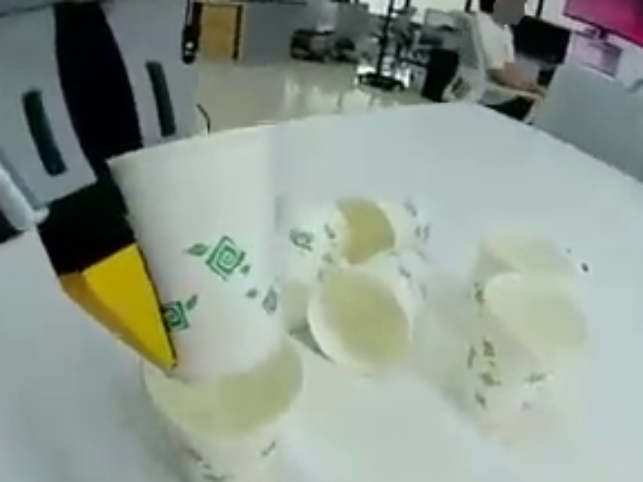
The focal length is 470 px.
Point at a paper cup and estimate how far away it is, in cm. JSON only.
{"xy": [197, 193], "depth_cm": 13.6}
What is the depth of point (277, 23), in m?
4.176
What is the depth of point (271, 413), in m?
0.184
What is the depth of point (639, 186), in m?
0.827
